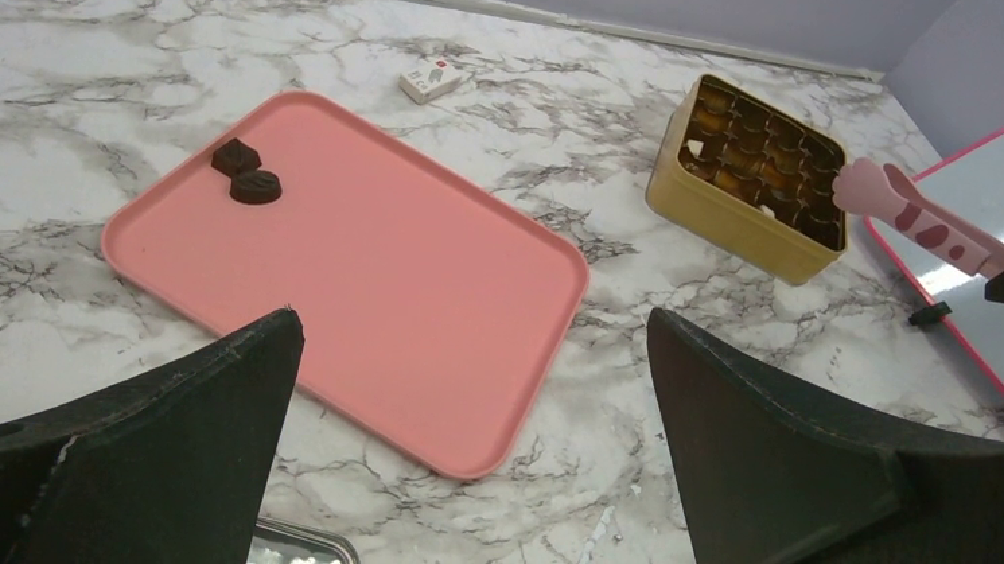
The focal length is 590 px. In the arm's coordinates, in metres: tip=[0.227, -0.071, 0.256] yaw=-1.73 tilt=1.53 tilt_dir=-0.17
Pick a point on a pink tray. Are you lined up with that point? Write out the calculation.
Pink tray: pixel (429, 284)
Spot straight below the gripper: (366, 529)
Error right in the image ~ 0.024 m
Error up in the image ~ 0.172 m
Image right, in the arm's axes = (cos(yaw), sin(yaw)) = (cos(-1.73), sin(-1.73)) = (-0.159, -0.987)
Image up, in the arm's axes = (-sin(yaw), cos(yaw)) = (0.987, -0.159)
Move = error right * image right + error up * image up = 0.024 * (-0.159, -0.987) + 0.172 * (0.987, -0.159) = (0.166, -0.051) m
Target = tip + move = (0.227, -0.071) + (0.166, -0.051) = (0.393, -0.122) m
Length of the move = sqrt(0.166**2 + (-0.051)**2) = 0.174 m
Lined up (within 0.02 m)? 0.174 >= 0.02, so no
